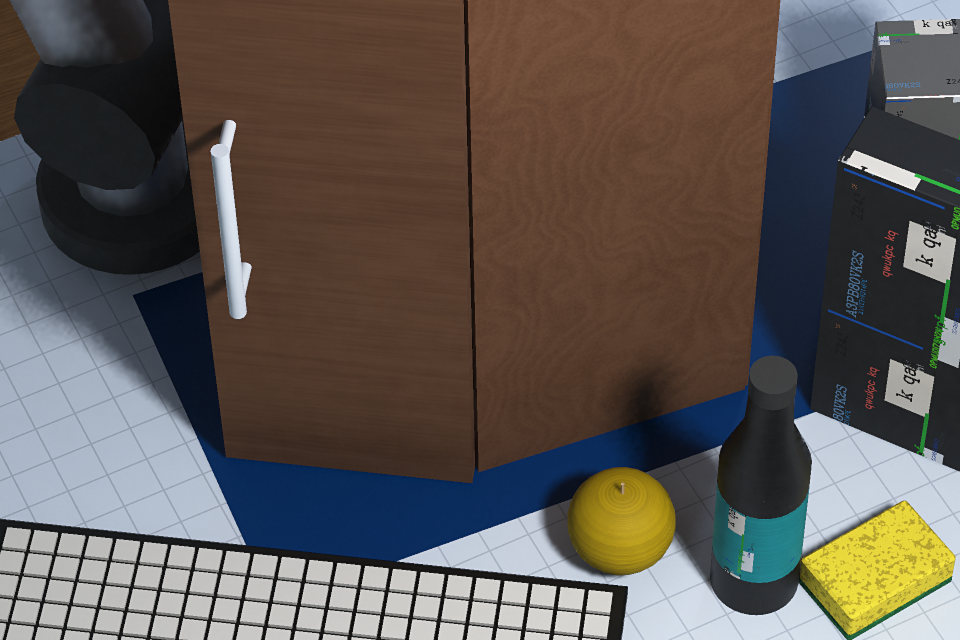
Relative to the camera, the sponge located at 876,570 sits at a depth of two hundred twenty-four centimetres.
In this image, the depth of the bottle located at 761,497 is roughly two hundred fifteen centimetres.
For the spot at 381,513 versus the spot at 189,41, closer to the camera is the spot at 189,41.
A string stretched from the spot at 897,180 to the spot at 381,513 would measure forty-four centimetres.
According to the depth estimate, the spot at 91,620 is two hundred twenty-four centimetres from the camera.
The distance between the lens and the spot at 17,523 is two hundred twenty-nine centimetres.
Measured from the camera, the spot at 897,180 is two hundred thirteen centimetres away.
